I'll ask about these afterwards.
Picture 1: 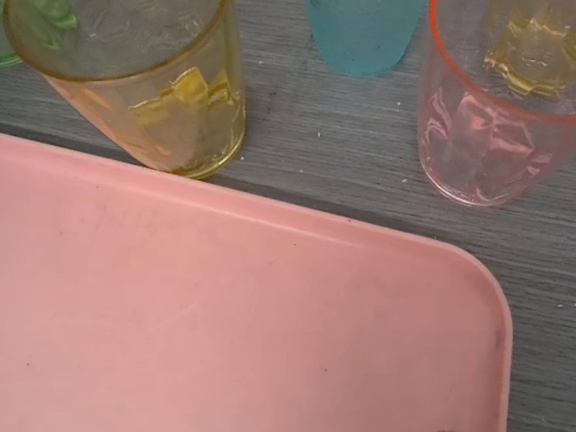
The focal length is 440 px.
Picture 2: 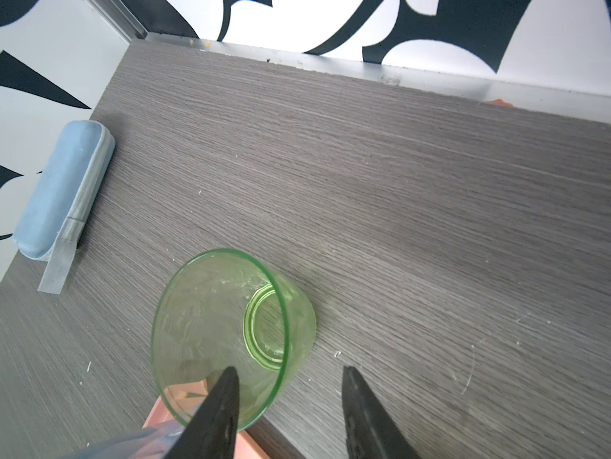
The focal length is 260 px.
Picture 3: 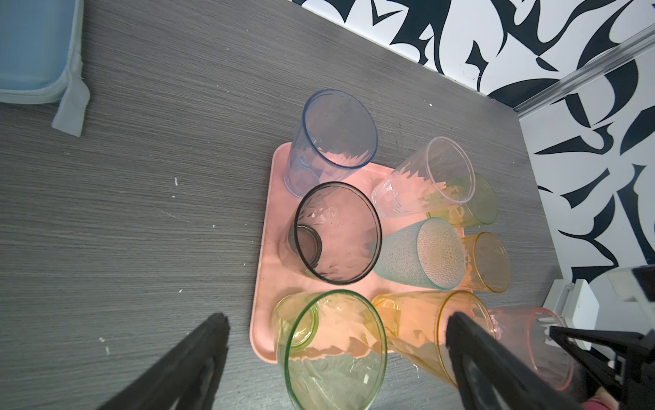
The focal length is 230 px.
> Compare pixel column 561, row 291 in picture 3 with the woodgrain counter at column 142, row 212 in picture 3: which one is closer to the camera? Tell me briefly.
Closer: the woodgrain counter at column 142, row 212 in picture 3
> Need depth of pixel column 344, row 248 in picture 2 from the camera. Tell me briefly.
Roughly 21.2 centimetres from the viewpoint.
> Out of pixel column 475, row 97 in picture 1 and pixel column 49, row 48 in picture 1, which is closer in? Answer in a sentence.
Pixel column 475, row 97 in picture 1 is closer to the camera.
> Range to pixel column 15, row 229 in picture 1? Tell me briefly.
Somewhere near 24.0 centimetres.
